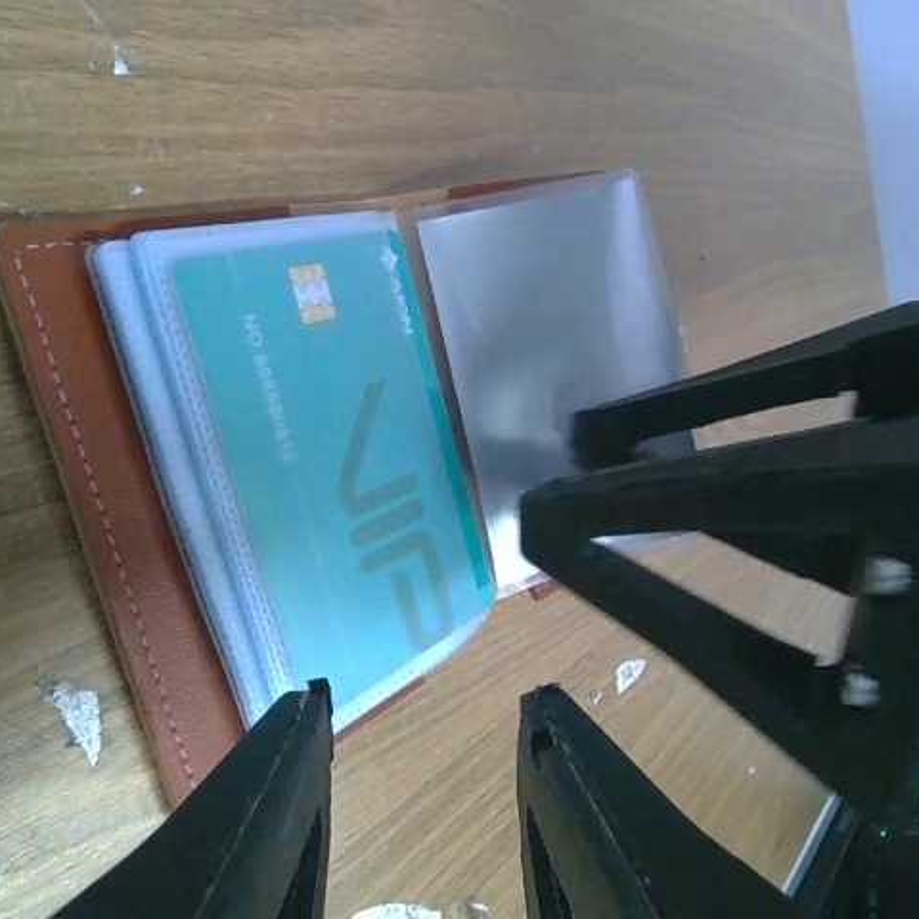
On which side of the brown wallet at <173, 665>, left or right as the camera sees it, should a brace go so it doesn't tip when the gripper pulls it sideways?
(a) right (b) left
Answer:
(a)
Does moving the teal credit card at <313, 355> a short way to the left in the image take it farther from the brown wallet at <173, 665>?
(a) yes (b) no
Answer:
(b)
